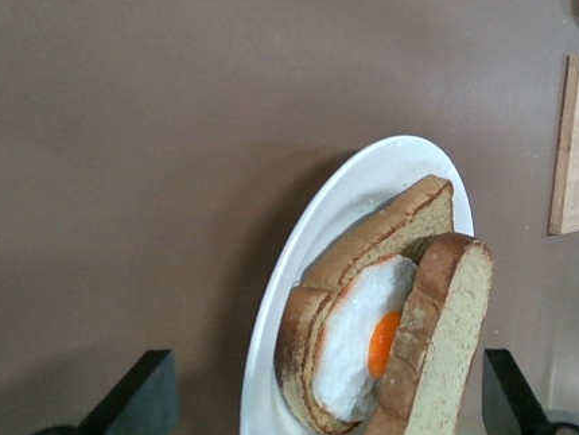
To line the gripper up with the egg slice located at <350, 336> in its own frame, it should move 4 millimeters to the right and 33 millimeters down.
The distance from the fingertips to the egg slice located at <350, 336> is 101 millimeters.
